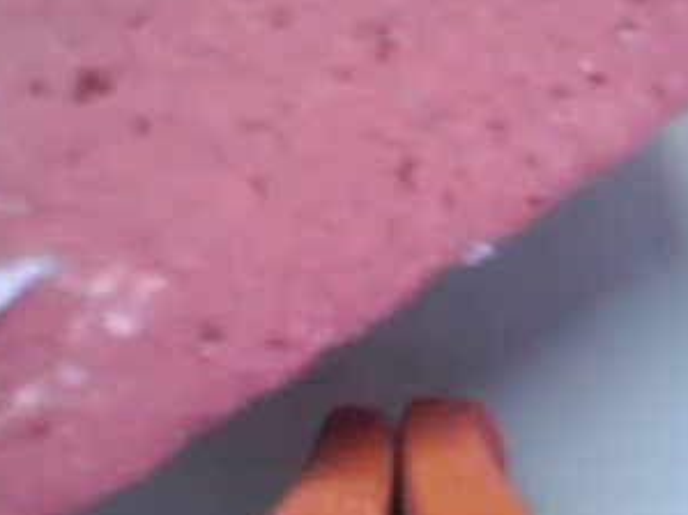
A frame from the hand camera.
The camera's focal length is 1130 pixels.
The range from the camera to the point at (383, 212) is nine centimetres.
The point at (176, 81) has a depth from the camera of nine centimetres.
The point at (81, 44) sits eight centimetres from the camera.
